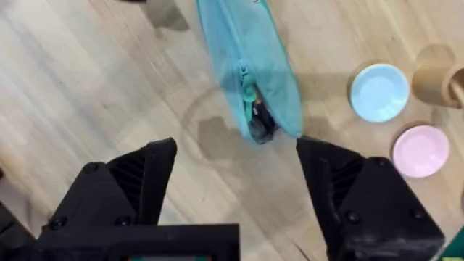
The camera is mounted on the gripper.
1. Along the viewing direction, how far away is the light-blue dish at 379,92 (centimetres)? Format: JSON
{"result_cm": 37}
2. The light-blue dish at 379,92 width (centimetres)? Format: JSON
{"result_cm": 8}
3. which one is more distant the pink dish at 420,151 or the wooden cup
Format: JSON
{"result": "pink dish"}
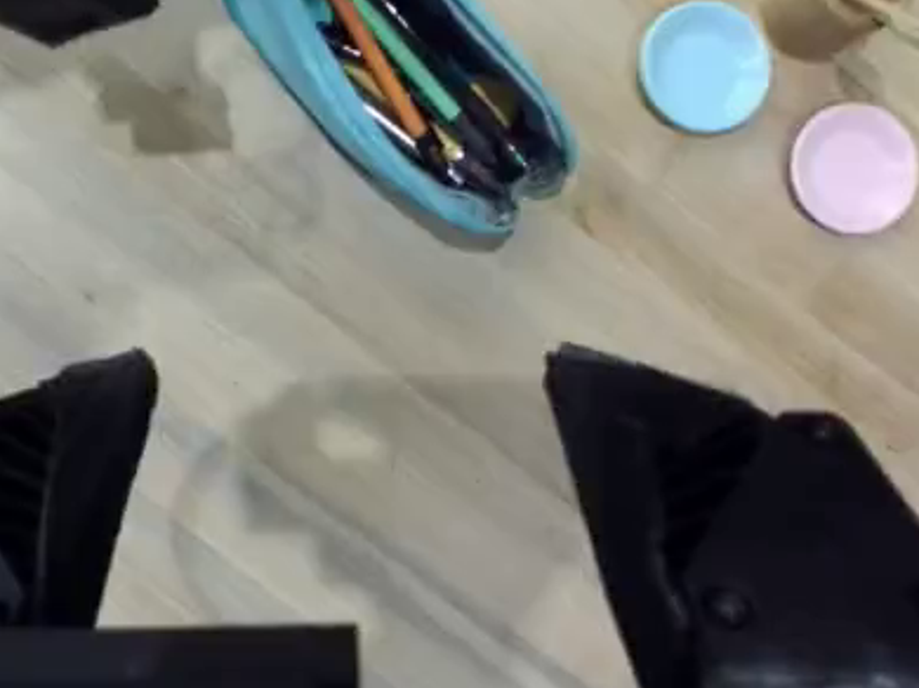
4. Along the viewing direction, how far away is the round pink dish at 854,163 (centimetres)? Format: JSON
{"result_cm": 52}
5. The round pink dish at 854,163 width (centimetres)? Format: JSON
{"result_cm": 8}
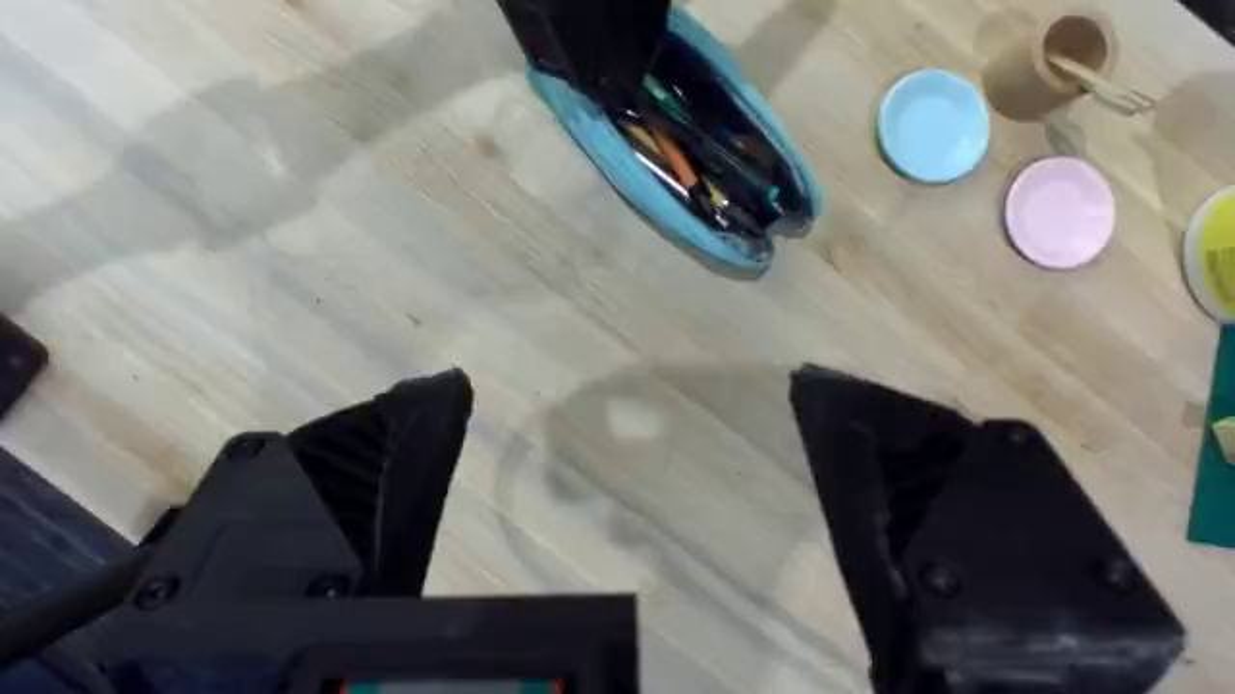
6. Along the viewing direction, how far away is the light-blue dish at 936,124 (centimetres)? Format: JSON
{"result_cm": 50}
